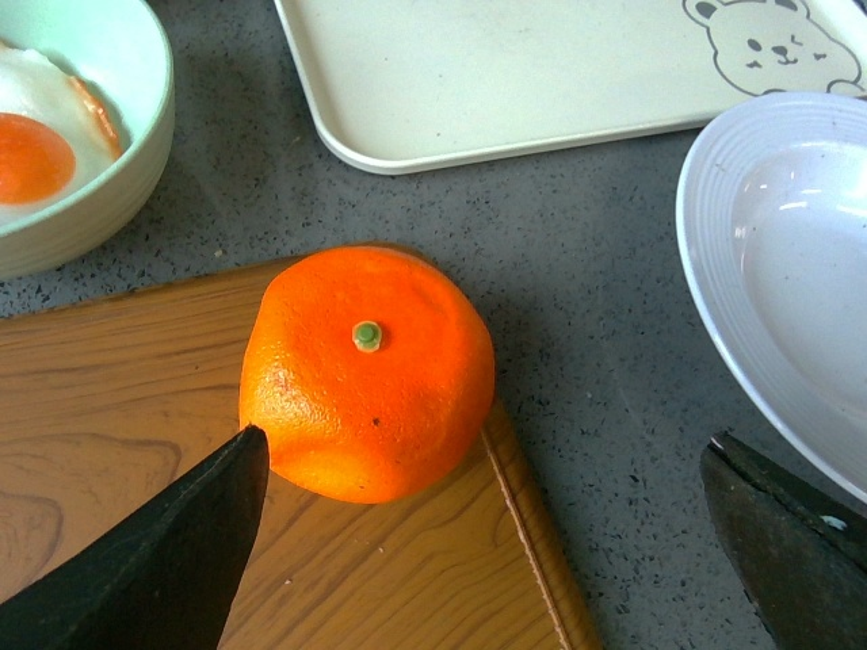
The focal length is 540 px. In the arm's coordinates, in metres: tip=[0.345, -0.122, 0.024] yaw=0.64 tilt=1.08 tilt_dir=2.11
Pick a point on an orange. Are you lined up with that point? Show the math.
Orange: at (366, 371)
Going straight down, the gripper lands at: (405, 536)
Error right in the picture ~ -0.021 m
Error up in the picture ~ 0.026 m
Picture right, in the arm's axes = (cos(yaw), sin(yaw)) = (cos(0.64), sin(0.64)) = (0.802, 0.597)
Picture up, in the arm's axes = (-sin(yaw), cos(yaw)) = (-0.597, 0.802)
Move = error right * picture right + error up * picture up = -0.021 * (0.802, 0.597) + 0.026 * (-0.597, 0.802) = (-0.032, 0.008) m
New position = tip + move = (0.345, -0.122) + (-0.032, 0.008) = (0.313, -0.114) m
Distance to move = sqrt((-0.032)**2 + 0.008**2) = 0.033 m
Lined up (within 0.02 m)? 0.033 >= 0.02, so no
